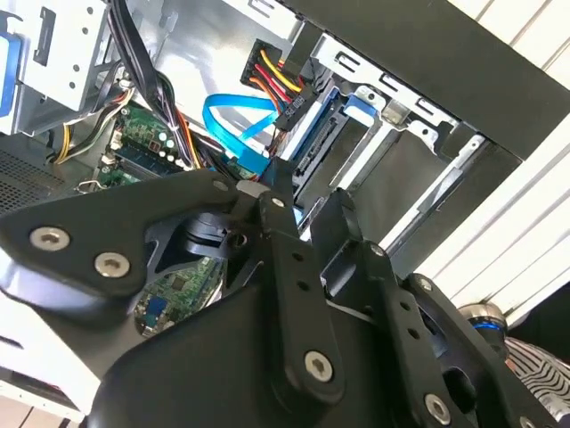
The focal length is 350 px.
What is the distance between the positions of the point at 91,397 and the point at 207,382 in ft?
0.069

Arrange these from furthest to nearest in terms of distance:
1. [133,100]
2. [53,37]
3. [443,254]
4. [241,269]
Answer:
1. [443,254]
2. [133,100]
3. [53,37]
4. [241,269]

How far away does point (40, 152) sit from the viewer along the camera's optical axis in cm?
36.9

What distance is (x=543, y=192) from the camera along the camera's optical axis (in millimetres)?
366

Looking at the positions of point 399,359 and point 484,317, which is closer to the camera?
point 399,359

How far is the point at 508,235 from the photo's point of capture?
15.53 inches

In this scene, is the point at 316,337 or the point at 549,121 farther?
the point at 549,121

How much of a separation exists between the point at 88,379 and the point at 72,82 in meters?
0.180

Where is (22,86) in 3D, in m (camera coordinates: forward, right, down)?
(0.199, -0.149, -0.071)

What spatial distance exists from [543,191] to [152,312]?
1.555 feet

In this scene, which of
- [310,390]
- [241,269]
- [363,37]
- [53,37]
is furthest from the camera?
[53,37]

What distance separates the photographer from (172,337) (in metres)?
0.066

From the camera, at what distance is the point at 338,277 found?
12.6cm

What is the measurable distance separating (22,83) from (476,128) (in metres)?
0.247

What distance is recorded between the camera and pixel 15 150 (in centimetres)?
35.2

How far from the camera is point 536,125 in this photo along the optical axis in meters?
0.169

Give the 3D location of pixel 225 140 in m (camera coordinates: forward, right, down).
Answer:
(0.173, -0.028, -0.035)

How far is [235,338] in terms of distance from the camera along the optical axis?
0.072 meters

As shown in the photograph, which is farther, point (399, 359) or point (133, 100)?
point (133, 100)

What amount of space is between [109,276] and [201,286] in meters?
0.399

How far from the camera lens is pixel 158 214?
89mm

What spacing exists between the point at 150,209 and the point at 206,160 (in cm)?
23.3

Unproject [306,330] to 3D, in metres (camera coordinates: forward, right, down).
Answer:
(0.072, 0.005, 0.024)
